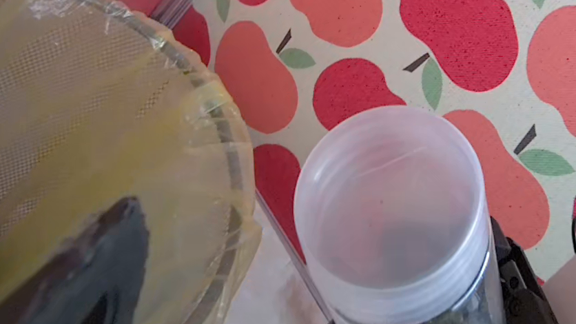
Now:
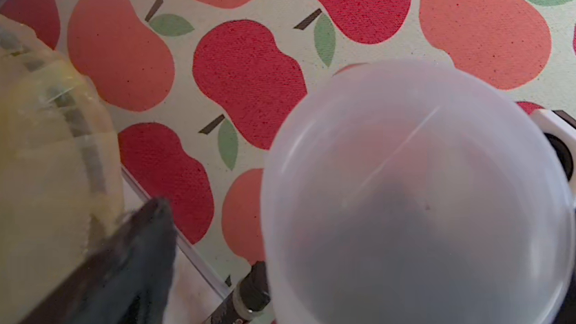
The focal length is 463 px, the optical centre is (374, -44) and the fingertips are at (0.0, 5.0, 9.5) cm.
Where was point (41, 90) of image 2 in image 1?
[201, 103]
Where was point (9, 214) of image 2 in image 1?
[176, 197]
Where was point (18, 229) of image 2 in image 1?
[182, 209]
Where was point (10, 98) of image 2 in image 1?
[181, 107]
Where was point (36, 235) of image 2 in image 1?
[193, 216]
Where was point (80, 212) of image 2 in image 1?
[224, 203]
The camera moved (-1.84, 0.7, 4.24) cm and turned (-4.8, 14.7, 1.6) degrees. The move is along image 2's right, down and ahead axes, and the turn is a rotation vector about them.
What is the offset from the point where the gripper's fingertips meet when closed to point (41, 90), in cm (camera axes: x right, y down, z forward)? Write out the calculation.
Same point in image 1: (201, 103)
Lens distortion: small
Corrected for the turn = (201, 103) rotated by (4.8, -14.7, -1.6) degrees = (59, 86)
Disparity in x = 59 − 41 = 18 px
Pixels from centre = 59 − 374 = -315 px
Depth = (focal length × move right − pixels from centre × move ahead) / disparity = (463 × (-1.84) − (-315) × 4.24) / 18 = (-851.92 − (-1335.6)) / 18 = 483.68 / 18 = 26.9 cm
Right of the camera ≈ -19.4 cm
Down from the camera ≈ 7.3 cm
Offset = (right, down, depth) − fingertips = (-19.4, 7.3, 26.9) − (0.0, 5.0, 9.5) = (-19.4, 2.3, 17.4) cm
If I closed now, would that point be between the fingertips? no
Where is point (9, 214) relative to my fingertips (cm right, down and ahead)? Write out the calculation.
Same point in image 1: (176, 197)
Lens distortion: small
Corrected for the turn = (176, 197) rotated by (4.8, -14.7, -1.6) degrees = (35, 190)
Disparity in x = 35 − 9 = 26 px
Pixels from centre = 35 − 374 = -339 px
Depth = (focal length × move right − pixels from centre × move ahead) / disparity = (463 × (-1.84) − (-339) × 4.24) / 26 = (-851.92 − (-1437.36)) / 26 = 585.44 / 26 = 22.5 cm
Right of the camera ≈ -17.7 cm
Down from the camera ≈ 11.7 cm
Offset = (right, down, depth) − fingertips = (-17.7, 11.7, 22.5) − (0.0, 5.0, 9.5) = (-17.7, 6.7, 13.0) cm
If I closed now, would that point be between the fingertips? no
